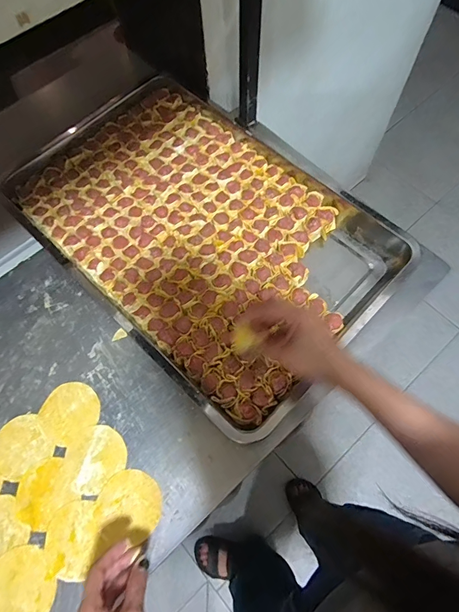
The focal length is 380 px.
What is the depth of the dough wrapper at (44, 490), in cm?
49.3
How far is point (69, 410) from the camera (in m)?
0.53
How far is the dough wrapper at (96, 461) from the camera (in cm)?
50.5
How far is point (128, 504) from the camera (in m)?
0.48
